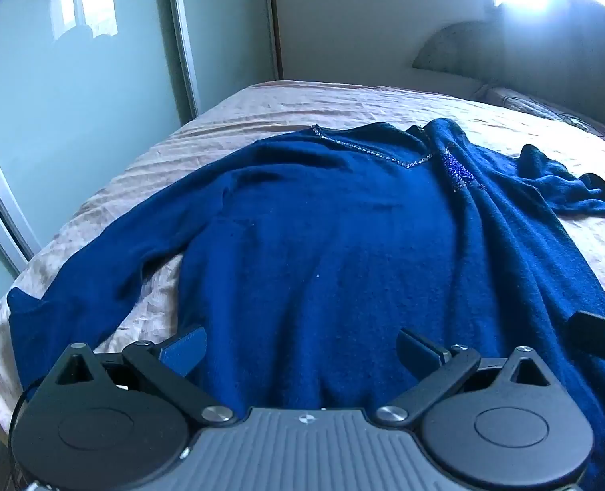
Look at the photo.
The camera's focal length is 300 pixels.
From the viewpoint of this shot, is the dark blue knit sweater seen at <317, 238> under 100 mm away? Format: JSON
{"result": false}
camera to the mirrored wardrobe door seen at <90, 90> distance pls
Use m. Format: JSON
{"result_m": 0.544}
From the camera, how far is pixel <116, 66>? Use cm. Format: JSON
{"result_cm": 59.6}
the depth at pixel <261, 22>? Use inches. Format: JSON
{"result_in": 47.9}
